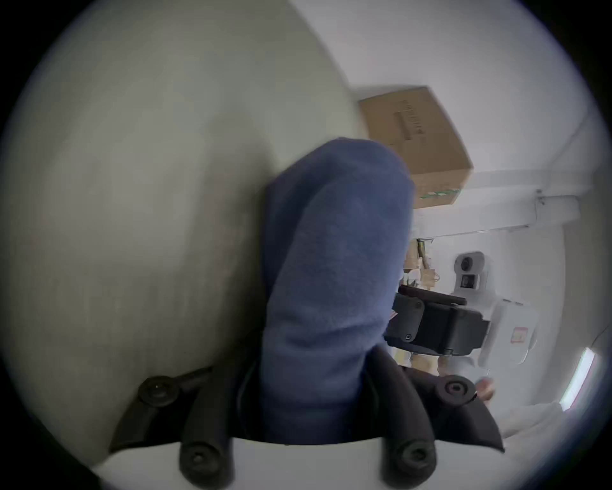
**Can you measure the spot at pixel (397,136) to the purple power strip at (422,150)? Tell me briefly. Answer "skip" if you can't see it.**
skip

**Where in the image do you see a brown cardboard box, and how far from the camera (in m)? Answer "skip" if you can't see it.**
(417,138), 0.69 meters

